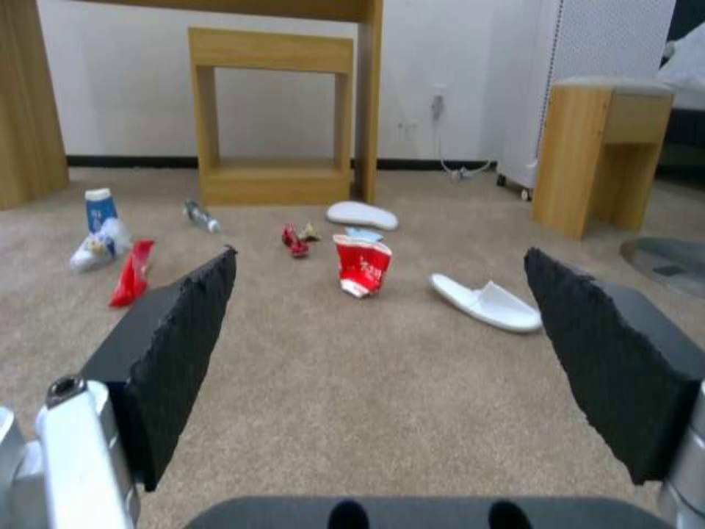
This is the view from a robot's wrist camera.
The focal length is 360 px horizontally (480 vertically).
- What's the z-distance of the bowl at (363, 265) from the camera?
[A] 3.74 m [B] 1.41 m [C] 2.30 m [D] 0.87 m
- D
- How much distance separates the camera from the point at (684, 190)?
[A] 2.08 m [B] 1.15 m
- A
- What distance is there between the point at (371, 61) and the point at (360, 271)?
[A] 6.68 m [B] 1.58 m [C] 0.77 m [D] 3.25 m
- C
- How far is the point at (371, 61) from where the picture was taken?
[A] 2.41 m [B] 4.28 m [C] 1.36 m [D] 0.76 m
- C
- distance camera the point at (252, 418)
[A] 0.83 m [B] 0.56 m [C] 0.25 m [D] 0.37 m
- B
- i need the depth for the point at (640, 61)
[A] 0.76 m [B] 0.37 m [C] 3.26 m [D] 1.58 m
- D
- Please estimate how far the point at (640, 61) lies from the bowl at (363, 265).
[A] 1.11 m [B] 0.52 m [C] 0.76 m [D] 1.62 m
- D
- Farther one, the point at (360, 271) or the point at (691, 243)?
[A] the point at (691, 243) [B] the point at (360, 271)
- A
